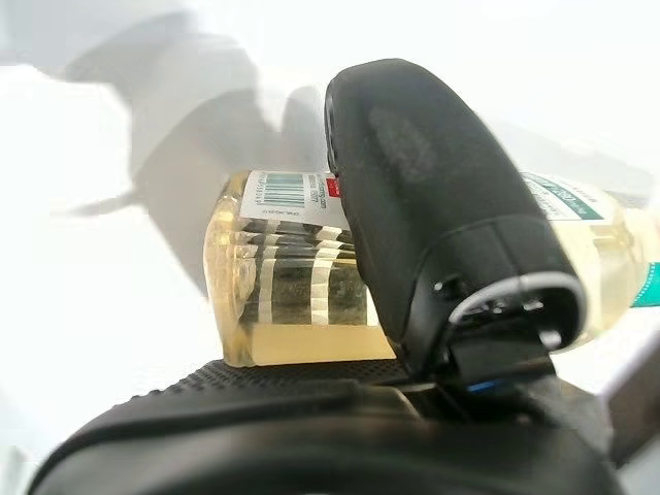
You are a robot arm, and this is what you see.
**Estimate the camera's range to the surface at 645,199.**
13.3 cm

